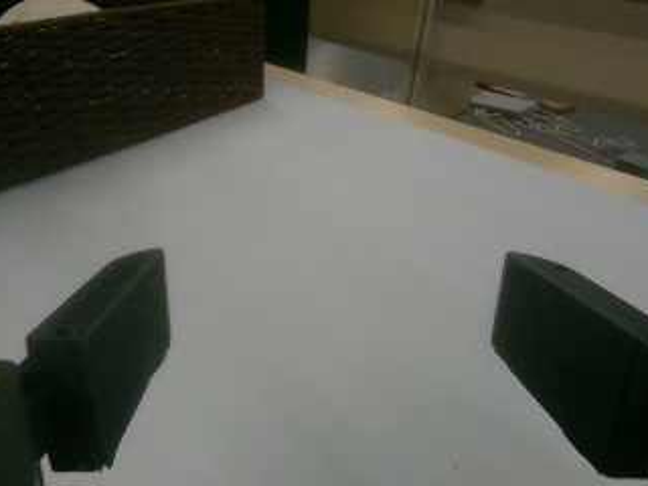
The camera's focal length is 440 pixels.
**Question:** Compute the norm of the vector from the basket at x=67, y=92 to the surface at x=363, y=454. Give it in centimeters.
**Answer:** 36.9 centimeters

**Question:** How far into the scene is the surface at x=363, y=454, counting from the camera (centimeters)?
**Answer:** 20.4 centimeters

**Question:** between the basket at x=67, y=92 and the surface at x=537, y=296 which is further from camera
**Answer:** the basket at x=67, y=92

